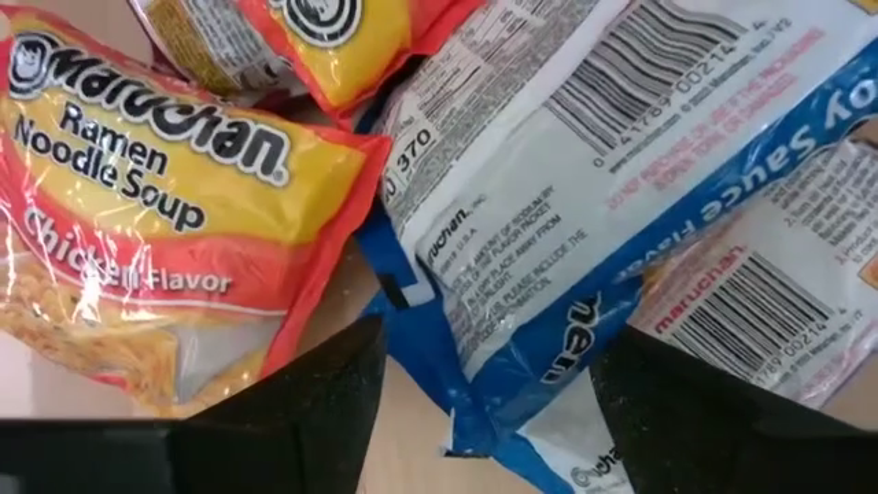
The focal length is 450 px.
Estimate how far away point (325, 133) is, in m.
0.130
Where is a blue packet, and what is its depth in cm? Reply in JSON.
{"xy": [480, 384], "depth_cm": 10.1}
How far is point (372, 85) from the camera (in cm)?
14.0
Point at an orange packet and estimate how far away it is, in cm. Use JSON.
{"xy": [152, 233], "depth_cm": 12.7}
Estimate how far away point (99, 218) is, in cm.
12.9
